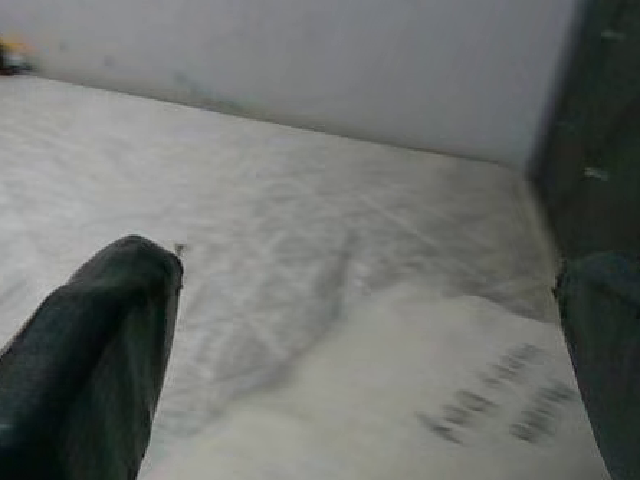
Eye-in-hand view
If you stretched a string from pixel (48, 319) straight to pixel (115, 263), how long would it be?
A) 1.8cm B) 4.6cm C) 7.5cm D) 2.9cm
A
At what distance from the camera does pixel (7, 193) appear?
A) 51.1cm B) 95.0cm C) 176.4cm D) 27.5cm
B
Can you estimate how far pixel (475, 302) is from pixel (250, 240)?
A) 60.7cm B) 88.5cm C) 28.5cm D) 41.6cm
D
